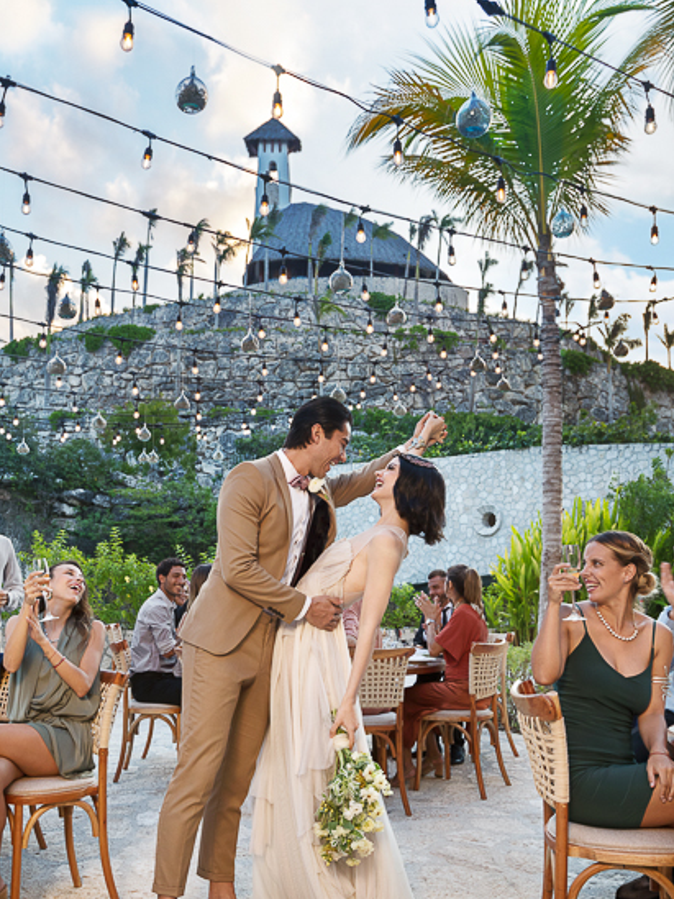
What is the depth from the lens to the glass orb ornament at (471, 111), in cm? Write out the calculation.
Edges: (475, 91), (475, 138)
Real size across the line of sight ≈ 24.0 cm
Size in pixels = 138 - 91 = 47 px
Focal length ≈ 870 px
Distance from the camera = focal length · real size / size in pixels = 870 · 24.0 / 47 = 444.3 cm
